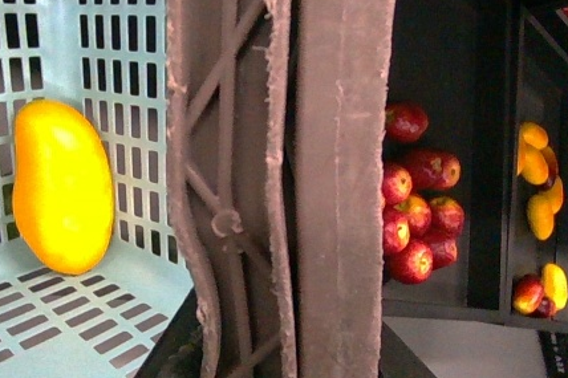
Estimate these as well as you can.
the yellow mango at pixel x=64, y=186 longest dimension = 10.5 centimetres
gripper opening for the yellow mango at pixel x=64, y=186 = 5.9 centimetres
